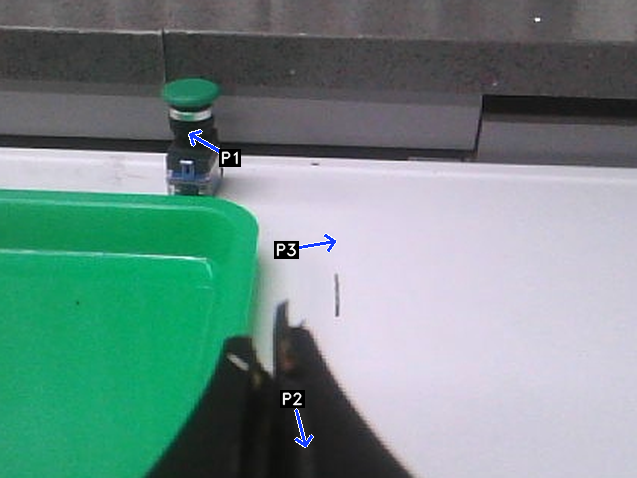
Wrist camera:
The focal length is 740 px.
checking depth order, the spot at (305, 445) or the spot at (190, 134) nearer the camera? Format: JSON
{"result": "spot at (305, 445)"}

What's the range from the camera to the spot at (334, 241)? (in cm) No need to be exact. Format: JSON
{"result_cm": 46}

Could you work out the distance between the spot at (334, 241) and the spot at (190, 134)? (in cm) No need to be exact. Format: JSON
{"result_cm": 11}

